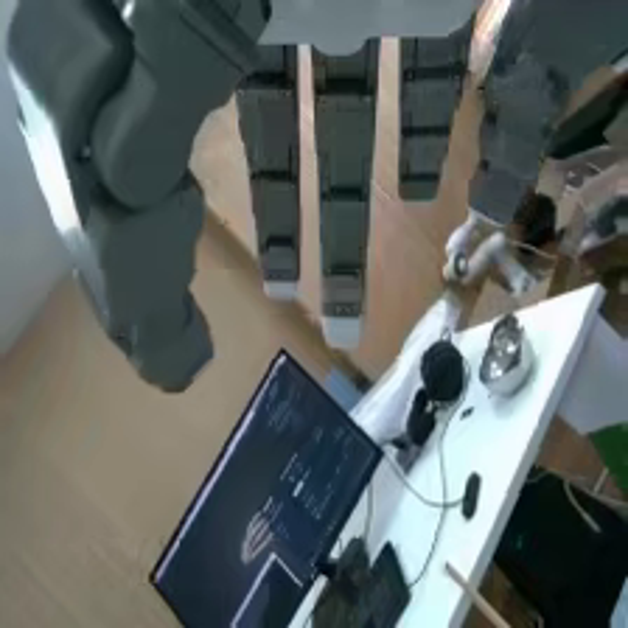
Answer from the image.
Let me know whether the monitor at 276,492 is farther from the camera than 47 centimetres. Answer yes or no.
yes
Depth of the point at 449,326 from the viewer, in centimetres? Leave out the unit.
108
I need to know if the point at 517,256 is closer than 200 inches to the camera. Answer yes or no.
yes
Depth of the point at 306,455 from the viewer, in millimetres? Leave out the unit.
939
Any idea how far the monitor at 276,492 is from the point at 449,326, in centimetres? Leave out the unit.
58
